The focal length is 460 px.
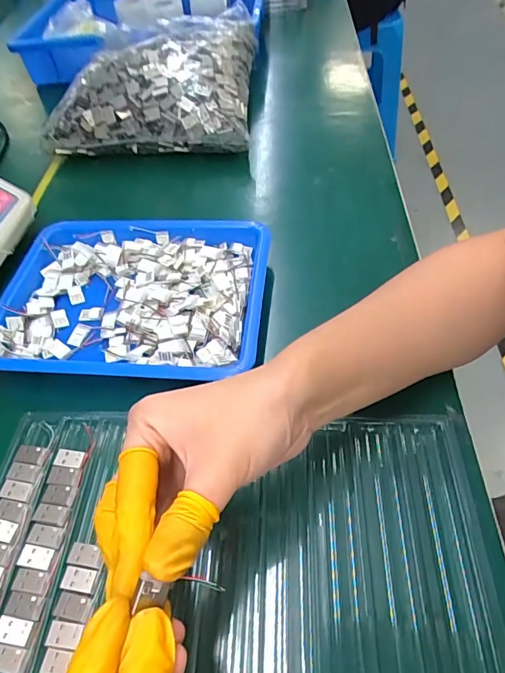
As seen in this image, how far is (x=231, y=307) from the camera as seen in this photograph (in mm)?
358

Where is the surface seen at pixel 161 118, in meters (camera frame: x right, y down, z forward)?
(-0.099, -0.236, 0.502)

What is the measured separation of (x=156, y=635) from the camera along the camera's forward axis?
0.153 metres

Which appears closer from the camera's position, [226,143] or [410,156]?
[226,143]

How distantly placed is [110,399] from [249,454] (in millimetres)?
164

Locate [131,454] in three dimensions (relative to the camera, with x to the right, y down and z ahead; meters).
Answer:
(-0.053, 0.052, 0.200)

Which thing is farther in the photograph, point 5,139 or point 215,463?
point 5,139

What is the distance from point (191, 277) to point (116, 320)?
0.236 ft

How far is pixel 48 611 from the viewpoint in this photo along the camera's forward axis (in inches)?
9.40

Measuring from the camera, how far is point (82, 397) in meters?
0.333

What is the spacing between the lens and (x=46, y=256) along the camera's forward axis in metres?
0.411

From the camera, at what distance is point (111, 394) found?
1.084ft

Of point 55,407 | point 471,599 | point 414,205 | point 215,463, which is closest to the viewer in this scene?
point 215,463

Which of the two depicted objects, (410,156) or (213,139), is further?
(410,156)

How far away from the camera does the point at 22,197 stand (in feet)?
1.446

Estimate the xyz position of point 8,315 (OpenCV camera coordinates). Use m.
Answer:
(-0.194, -0.017, 0.359)

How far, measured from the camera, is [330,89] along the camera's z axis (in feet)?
2.049

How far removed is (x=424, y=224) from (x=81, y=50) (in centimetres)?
143.2

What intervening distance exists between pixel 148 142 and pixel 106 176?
0.080 metres

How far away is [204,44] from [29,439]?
47.2 cm

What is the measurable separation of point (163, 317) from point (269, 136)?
1.018 feet

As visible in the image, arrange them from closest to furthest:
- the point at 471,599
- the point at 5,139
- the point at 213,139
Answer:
the point at 471,599 → the point at 213,139 → the point at 5,139

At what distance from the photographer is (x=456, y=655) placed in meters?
0.223
